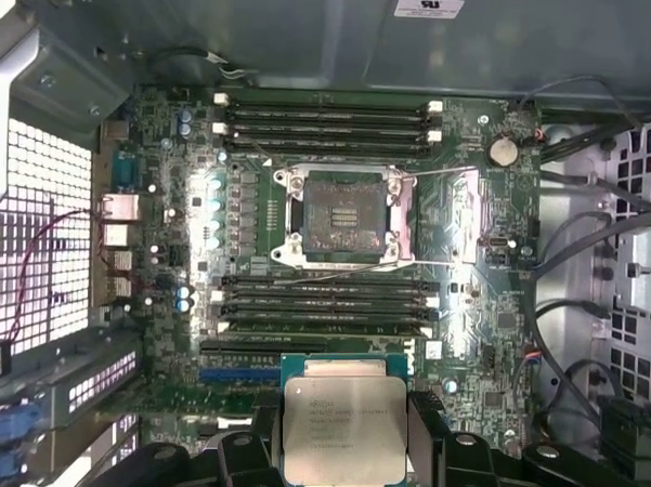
Depth reading at the motherboard @ (484, 334)? Reply in plain English.
31.6 cm from the camera.
How far does pixel (328, 115) lie from the point of view of this shot? Reply in plain English.
Close to 30.9 cm.
Report the depth value at pixel (608, 253). Reply in plain English.
The camera is 33.0 cm from pixel (608, 253).
Pixel (427, 11) and pixel (121, 438): which is further from the camera? Reply in plain English.
Farther: pixel (121, 438)
